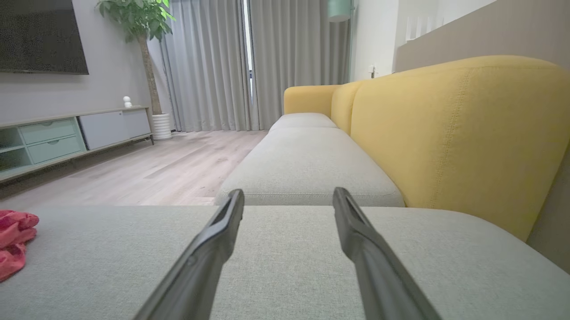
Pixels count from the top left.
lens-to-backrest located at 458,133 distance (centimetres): 48.5
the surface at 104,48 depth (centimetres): 245.6
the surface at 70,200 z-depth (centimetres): 136.7
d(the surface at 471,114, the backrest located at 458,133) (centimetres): 4.4
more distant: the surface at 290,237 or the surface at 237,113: surface at 237,113
